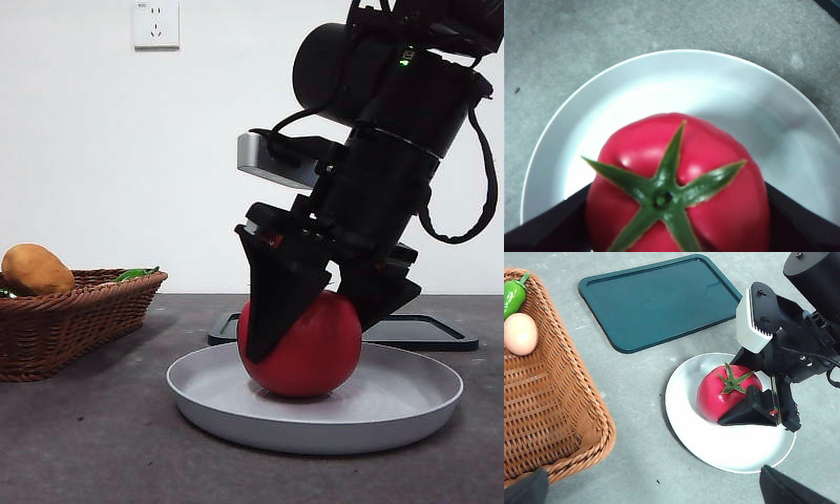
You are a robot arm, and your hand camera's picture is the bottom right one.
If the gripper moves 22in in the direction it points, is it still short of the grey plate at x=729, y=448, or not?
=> no
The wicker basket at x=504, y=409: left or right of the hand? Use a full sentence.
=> To bring the tool in line with the wicker basket at x=504, y=409, nudge it left.
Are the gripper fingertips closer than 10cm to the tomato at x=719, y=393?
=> no
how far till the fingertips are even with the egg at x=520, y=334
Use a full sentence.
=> The axial distance from the jaws to the egg at x=520, y=334 is 27.6cm.
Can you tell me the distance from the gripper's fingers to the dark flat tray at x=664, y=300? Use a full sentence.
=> The gap between the jaw tips and the dark flat tray at x=664, y=300 is about 44.8cm.
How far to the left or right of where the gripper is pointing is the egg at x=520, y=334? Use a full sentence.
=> The horizontal offset in the image from the tool tip to the egg at x=520, y=334 is 16.9cm to the left.
